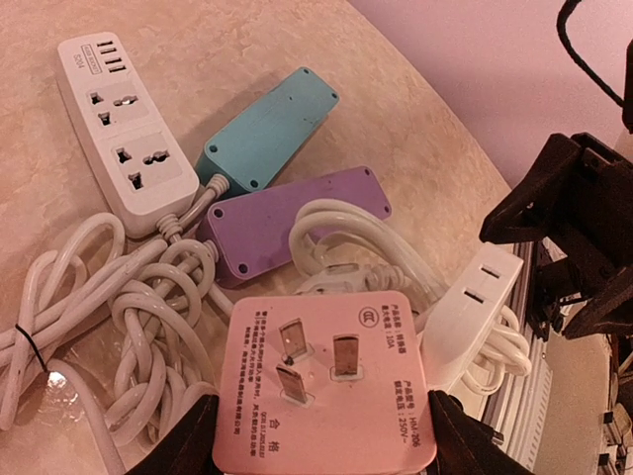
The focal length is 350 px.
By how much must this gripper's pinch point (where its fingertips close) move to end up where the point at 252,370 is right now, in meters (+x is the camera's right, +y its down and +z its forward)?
(-0.020, -0.012, 0.002)

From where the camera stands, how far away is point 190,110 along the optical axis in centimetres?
25.5

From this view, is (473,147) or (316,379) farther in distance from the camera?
(473,147)

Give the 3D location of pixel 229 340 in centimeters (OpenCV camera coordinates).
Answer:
(-2.8, 3.2, 10.4)

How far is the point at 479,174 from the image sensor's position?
0.52 meters

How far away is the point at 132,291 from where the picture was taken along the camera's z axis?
15.4 cm

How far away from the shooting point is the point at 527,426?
0.36 metres

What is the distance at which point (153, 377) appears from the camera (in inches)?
5.83

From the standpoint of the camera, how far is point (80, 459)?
5.14 inches

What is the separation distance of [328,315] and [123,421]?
129mm

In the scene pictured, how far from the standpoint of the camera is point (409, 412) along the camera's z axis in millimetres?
84

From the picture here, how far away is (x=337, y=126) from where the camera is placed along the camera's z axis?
1.142ft

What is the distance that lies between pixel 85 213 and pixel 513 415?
0.48 metres

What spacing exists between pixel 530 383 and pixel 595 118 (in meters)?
0.47

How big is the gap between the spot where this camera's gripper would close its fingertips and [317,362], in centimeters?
1.5

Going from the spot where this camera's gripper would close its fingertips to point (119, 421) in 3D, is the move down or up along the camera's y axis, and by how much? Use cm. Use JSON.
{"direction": "down", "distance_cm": 4.4}

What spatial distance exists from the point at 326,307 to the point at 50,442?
0.555ft

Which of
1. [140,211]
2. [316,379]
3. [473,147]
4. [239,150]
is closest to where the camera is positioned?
[316,379]

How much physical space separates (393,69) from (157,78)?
1.195ft

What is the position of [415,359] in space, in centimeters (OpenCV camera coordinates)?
(2.9, 3.6, 9.6)

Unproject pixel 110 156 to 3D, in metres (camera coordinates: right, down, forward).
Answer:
(-0.118, -0.046, 0.171)

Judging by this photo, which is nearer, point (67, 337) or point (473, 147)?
point (67, 337)

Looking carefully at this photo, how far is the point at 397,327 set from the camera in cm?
10.5

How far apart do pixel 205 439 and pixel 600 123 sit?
71.2 cm

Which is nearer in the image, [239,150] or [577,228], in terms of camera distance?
[577,228]

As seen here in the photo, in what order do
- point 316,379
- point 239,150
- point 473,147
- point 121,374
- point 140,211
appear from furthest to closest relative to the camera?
1. point 473,147
2. point 239,150
3. point 140,211
4. point 121,374
5. point 316,379

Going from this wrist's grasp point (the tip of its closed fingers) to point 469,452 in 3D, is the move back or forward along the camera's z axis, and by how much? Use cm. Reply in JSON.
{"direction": "back", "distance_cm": 3.2}
